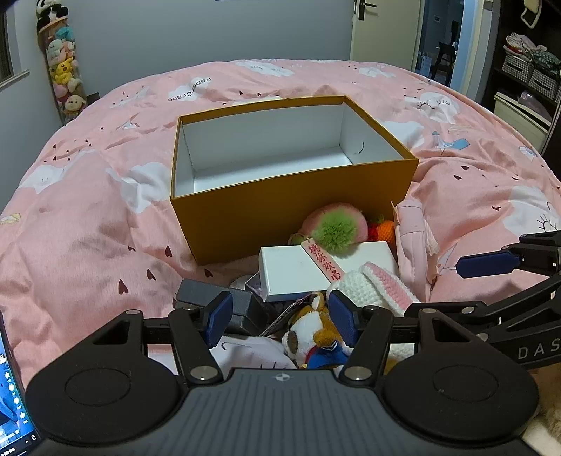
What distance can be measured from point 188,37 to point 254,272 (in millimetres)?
2096

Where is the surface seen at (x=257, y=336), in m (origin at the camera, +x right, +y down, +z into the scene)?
(-0.023, 0.098, 0.237)

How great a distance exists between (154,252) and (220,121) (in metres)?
0.238

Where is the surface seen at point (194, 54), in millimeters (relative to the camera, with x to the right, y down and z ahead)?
(-697, -1429, 1635)

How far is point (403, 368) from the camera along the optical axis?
57 millimetres

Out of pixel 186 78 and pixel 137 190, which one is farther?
pixel 186 78

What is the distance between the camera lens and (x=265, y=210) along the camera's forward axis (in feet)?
0.947

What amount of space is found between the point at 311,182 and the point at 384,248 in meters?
0.121

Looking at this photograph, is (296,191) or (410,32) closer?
(296,191)

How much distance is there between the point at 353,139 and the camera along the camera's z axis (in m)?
0.440

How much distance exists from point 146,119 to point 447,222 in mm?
734

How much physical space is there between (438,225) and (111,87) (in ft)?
7.781

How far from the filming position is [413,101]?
64.5cm

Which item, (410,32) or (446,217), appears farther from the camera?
(410,32)

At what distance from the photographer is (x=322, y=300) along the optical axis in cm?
23.8

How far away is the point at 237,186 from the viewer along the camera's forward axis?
253mm

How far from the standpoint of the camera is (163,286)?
240mm

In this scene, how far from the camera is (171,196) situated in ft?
0.821

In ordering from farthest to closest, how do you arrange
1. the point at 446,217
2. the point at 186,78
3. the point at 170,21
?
the point at 170,21 → the point at 186,78 → the point at 446,217

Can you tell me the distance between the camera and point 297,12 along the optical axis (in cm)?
157.4

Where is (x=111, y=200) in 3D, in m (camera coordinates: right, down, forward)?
(-0.218, -0.043, 0.282)

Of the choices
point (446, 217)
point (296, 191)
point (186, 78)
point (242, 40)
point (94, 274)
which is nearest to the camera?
point (94, 274)

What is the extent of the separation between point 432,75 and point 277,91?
4.431 meters
